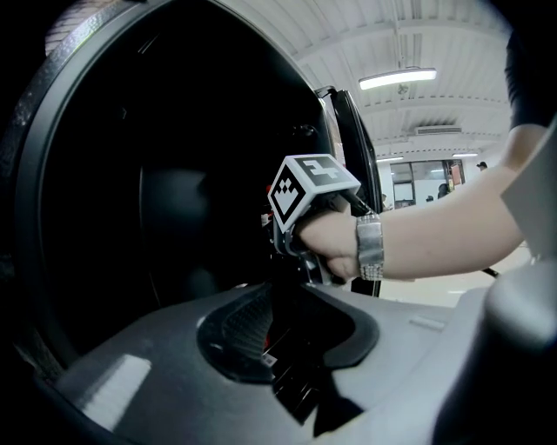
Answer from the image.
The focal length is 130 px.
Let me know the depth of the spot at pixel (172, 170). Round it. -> That's 26 centimeters.
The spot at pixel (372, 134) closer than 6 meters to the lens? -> Yes
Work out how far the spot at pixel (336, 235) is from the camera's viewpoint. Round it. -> Estimated at 13 centimeters.
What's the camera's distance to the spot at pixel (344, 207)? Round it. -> Depth: 16 centimeters.
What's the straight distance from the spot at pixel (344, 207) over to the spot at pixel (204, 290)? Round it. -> roughly 40 centimeters
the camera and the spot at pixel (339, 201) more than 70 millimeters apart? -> Yes
